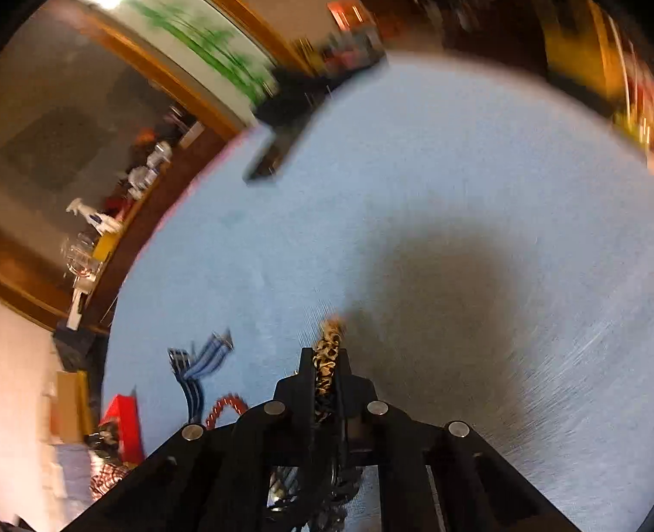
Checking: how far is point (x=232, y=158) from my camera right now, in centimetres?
roughly 45.9 cm

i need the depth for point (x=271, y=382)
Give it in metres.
roughly 0.170 m

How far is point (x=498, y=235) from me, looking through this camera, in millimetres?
roughly 128 mm

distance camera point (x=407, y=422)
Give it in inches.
roughly 2.6 in

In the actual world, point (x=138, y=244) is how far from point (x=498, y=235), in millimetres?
roughly 920 mm

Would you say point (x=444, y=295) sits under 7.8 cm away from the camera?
no

